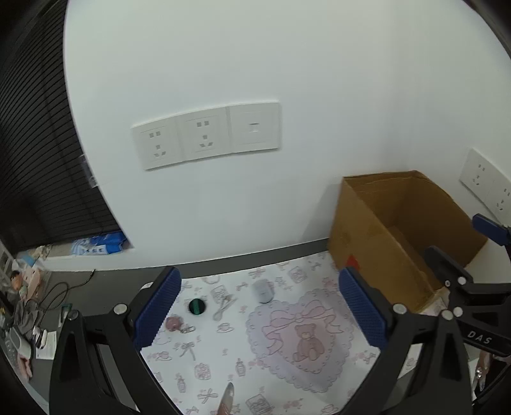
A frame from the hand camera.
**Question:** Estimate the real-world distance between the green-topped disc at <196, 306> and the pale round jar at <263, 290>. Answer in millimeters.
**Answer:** 159 millimetres

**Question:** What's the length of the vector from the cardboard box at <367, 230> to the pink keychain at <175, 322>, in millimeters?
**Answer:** 439 millimetres

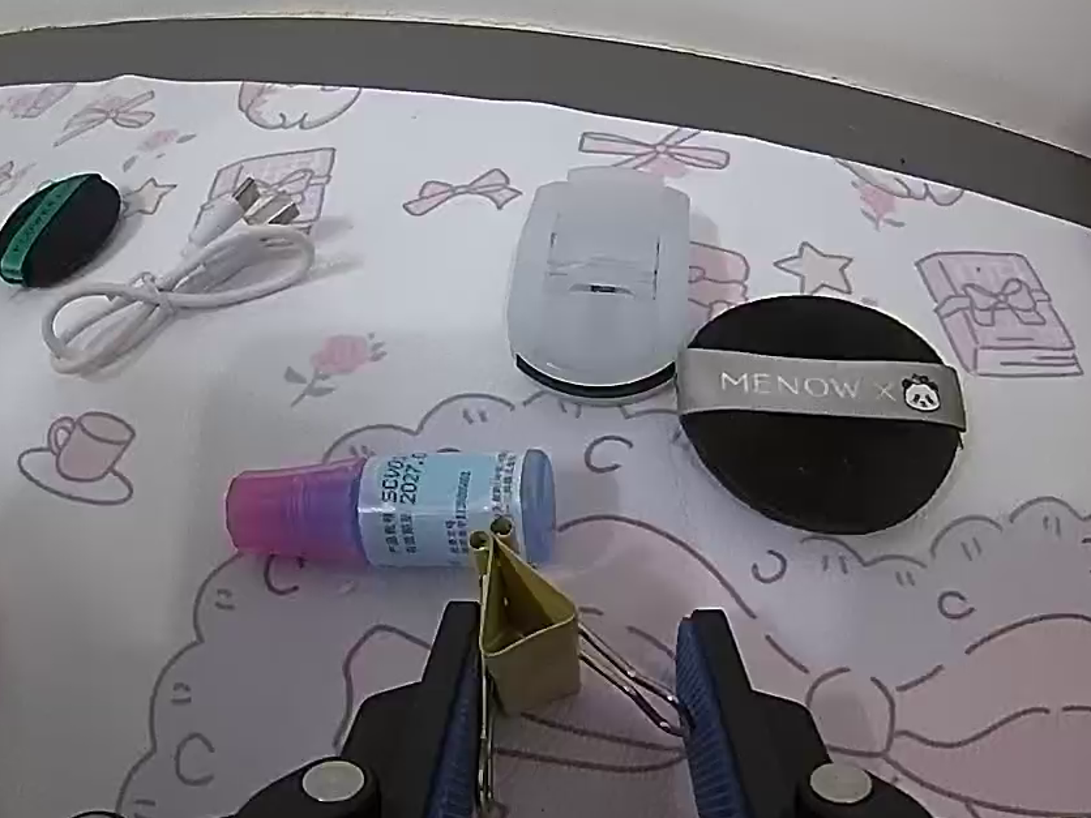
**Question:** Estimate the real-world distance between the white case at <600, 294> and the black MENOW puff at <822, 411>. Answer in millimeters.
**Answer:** 51 millimetres

